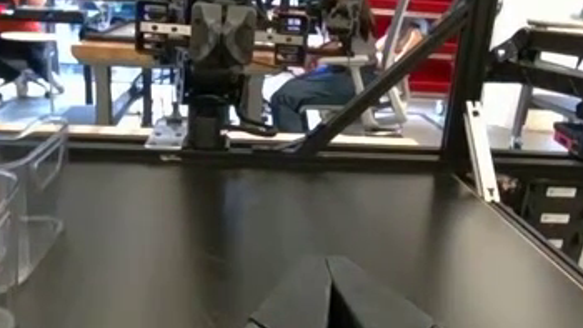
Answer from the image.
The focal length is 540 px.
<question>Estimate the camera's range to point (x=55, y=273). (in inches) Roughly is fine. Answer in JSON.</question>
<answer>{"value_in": 15}</answer>
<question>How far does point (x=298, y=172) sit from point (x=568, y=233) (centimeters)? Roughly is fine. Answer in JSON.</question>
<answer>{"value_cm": 35}</answer>
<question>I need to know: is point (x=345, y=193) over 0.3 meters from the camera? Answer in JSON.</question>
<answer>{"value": true}</answer>
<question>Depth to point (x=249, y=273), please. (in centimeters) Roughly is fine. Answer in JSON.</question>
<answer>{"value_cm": 40}</answer>
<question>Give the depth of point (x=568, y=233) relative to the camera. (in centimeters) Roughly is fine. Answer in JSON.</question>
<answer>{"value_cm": 67}</answer>
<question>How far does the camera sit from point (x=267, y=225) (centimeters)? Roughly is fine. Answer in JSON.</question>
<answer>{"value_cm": 48}</answer>
